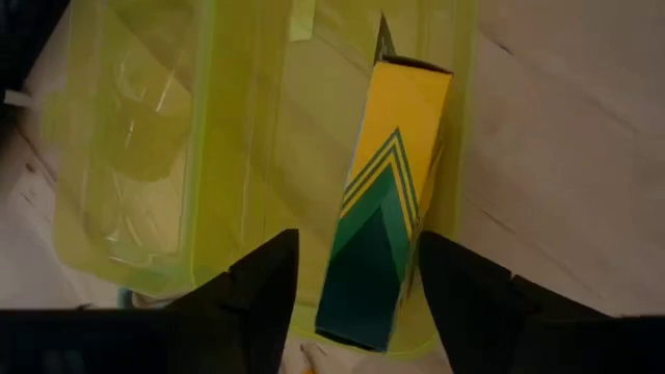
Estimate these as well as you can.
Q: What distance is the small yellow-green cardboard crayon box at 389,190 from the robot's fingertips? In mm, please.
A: 24 mm.
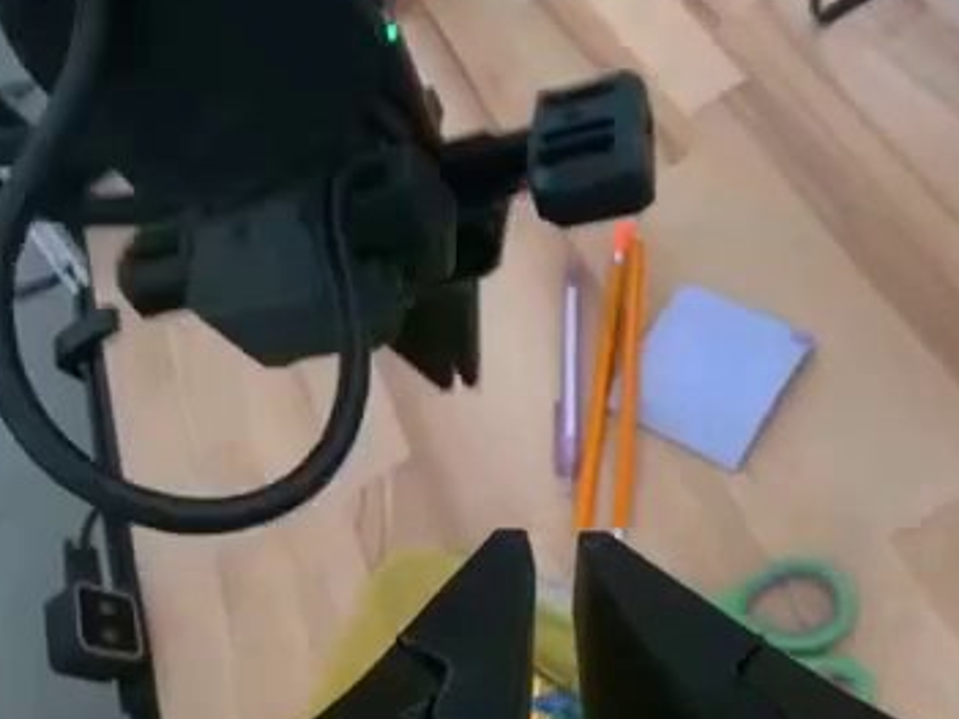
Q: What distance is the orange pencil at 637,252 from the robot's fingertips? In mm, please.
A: 394 mm.
